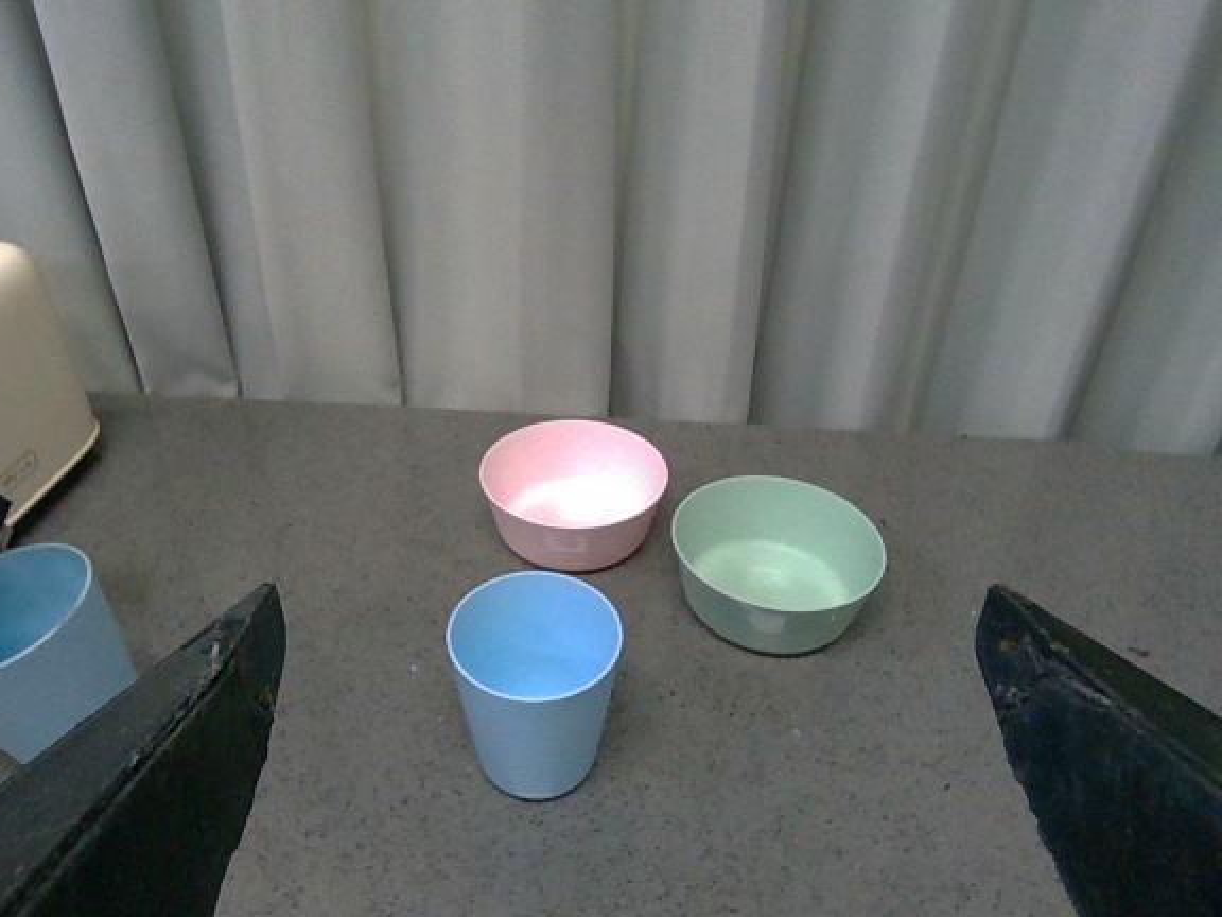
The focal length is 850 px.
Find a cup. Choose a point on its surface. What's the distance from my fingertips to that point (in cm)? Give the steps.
Where the fingertips would meet: pixel (610, 607), depth ≈ 10.0 cm
Cup: pixel (535, 639), depth ≈ 41.3 cm
Forward = object depth - fingertip depth = 41.3 - 10.0 = 31.3 cm
Right of the fingertips ≈ -1.2 cm
Down from the fingertips ≈ 8.6 cm
Straight-line distance = √(forward² + right² + down²) = √(31.3² + (-1.2)² + 8.6²) = 32.5 cm
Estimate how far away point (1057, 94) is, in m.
0.558
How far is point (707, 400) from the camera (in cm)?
67.6
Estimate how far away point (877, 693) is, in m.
0.438
